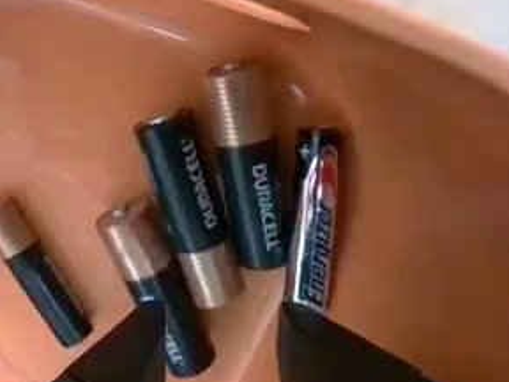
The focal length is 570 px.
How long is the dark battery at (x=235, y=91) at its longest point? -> 5.0 centimetres
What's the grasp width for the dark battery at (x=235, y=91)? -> 1.4 centimetres
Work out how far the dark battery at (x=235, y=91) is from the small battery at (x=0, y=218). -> 6.7 centimetres
